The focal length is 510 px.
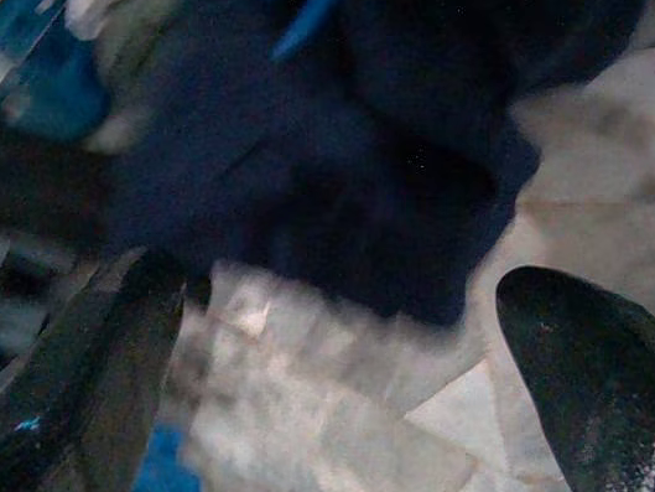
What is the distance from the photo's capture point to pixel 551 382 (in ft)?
0.277

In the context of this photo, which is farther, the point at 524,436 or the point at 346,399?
the point at 346,399

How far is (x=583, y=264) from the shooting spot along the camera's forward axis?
815mm

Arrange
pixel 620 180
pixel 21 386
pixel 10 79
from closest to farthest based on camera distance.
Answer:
pixel 21 386 < pixel 620 180 < pixel 10 79

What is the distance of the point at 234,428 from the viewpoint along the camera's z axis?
1.044 meters

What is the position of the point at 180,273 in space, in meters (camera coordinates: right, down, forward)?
(-0.029, 0.005, 0.097)

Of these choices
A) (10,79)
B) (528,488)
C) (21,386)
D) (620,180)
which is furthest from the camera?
(10,79)

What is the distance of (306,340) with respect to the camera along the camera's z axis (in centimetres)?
103.6

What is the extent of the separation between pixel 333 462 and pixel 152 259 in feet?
2.845

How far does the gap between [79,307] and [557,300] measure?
0.076m

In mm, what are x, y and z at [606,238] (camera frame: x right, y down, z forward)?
(450, -12, 823)

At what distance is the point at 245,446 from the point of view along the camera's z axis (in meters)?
1.001

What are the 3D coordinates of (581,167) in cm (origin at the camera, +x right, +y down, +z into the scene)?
(44.7, -13.7, 89.9)

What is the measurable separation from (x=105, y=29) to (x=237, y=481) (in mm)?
947

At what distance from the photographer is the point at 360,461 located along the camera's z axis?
840 mm

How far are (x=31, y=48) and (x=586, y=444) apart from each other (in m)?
1.202

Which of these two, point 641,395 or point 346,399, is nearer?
point 641,395

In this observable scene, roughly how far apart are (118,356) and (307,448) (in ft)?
3.006

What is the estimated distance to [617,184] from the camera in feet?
2.812

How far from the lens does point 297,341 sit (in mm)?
1049

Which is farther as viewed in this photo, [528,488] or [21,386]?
[528,488]

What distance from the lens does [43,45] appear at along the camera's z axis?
101.1cm

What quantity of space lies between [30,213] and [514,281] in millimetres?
925
